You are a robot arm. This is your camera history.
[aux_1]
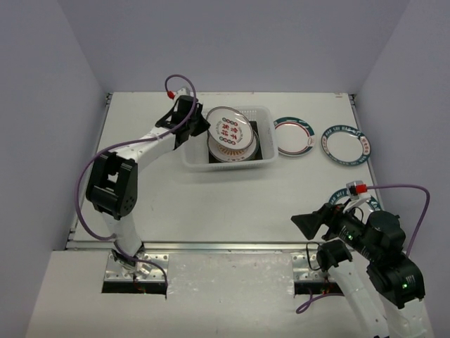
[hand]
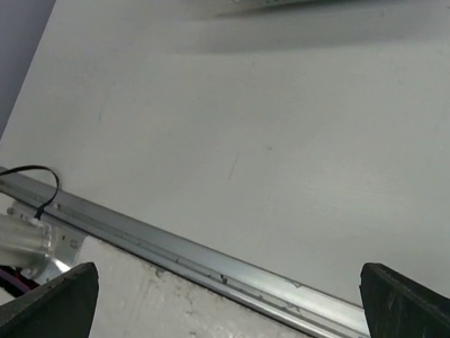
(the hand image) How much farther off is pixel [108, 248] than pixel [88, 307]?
15.6 inches
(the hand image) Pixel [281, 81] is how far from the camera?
18.6 inches
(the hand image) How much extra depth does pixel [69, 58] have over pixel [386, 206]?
14.8 inches
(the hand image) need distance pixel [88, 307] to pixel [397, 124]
12.7 inches
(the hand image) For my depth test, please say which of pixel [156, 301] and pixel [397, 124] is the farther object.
pixel [156, 301]
